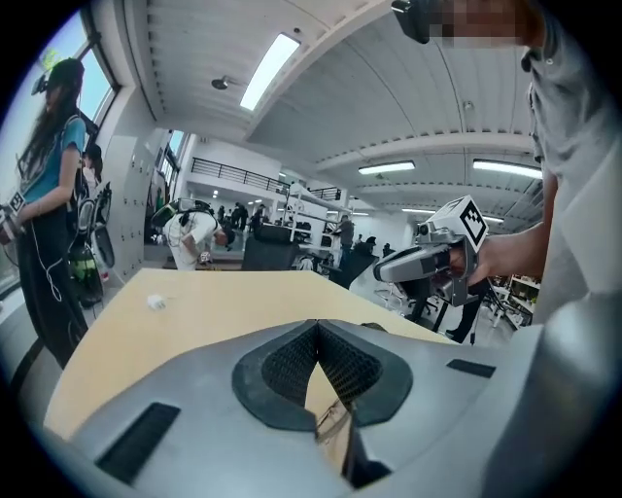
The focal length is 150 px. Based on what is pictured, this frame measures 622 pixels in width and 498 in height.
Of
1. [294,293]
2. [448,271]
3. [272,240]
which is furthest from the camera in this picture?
[272,240]

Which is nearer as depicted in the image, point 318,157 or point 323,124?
point 323,124

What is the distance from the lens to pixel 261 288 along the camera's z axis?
0.572 m

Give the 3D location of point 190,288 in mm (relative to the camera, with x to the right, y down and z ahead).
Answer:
(-430, 132, 413)

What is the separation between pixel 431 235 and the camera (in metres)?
0.185

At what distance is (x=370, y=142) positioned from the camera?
2.188 m

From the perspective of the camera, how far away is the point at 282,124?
2065mm

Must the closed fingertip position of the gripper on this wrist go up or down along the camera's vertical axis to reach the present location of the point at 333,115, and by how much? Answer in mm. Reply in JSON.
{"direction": "up", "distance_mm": 2060}

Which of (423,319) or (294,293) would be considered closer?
(294,293)

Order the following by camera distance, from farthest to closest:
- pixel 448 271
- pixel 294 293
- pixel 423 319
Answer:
pixel 423 319, pixel 294 293, pixel 448 271

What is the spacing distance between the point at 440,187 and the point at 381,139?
2.241 meters

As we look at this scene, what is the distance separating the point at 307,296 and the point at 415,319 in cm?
219.0

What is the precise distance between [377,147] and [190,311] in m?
3.165

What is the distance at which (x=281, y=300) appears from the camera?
51.7cm

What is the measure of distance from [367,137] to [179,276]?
298.3cm

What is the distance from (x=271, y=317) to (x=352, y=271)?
1.140m

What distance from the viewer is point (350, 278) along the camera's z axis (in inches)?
55.01

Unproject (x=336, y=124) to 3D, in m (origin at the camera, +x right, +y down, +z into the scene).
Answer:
(0.363, -2.017, 1.902)

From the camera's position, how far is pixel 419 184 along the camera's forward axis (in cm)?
323.4

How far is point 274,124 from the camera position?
206.4 cm

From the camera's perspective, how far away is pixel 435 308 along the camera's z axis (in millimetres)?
2262

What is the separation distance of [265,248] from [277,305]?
919 mm

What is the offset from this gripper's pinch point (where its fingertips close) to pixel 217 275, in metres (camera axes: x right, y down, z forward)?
(-0.432, 0.058, 0.463)

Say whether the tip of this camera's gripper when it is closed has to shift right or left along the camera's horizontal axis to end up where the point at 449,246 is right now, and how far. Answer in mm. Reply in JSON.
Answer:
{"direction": "right", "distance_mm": 171}

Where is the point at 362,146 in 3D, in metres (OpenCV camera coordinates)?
(0.929, -1.976, 2.369)

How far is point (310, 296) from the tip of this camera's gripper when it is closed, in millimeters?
503
